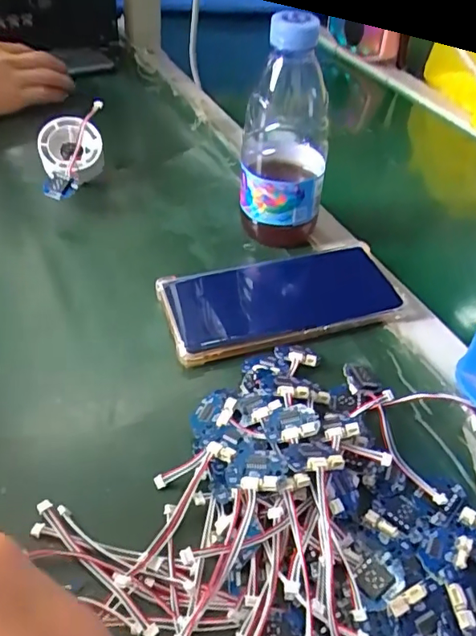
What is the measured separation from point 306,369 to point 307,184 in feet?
0.463

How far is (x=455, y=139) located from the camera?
747 mm

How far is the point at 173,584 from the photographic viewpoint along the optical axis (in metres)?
0.237

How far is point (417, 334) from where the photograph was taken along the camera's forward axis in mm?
370

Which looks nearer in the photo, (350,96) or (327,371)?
(327,371)

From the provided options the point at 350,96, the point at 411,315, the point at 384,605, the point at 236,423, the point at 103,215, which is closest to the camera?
the point at 384,605

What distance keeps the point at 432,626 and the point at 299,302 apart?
12.83 inches

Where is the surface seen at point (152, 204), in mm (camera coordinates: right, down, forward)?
(-74, -97, 453)

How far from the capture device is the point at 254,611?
23.1cm

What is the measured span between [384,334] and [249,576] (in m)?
0.187

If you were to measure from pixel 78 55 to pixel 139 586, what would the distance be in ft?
2.031

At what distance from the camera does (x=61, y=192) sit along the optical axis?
42.1 centimetres

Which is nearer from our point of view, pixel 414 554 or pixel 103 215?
pixel 414 554

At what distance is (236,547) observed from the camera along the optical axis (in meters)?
0.234

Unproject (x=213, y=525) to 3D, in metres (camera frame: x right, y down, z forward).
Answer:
(-0.012, 0.101, 0.254)

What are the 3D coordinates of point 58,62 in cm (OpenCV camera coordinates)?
(-18.4, -26.1, 54.0)

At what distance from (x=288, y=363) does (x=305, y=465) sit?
92 mm

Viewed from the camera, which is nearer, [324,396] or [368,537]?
[368,537]

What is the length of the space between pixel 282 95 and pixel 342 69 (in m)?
0.626

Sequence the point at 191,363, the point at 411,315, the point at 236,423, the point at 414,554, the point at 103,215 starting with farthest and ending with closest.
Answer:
the point at 103,215 > the point at 411,315 > the point at 191,363 > the point at 236,423 > the point at 414,554

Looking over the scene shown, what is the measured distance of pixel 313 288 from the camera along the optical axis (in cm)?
50.1

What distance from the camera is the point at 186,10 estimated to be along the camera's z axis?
0.793 metres

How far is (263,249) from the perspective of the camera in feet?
1.412
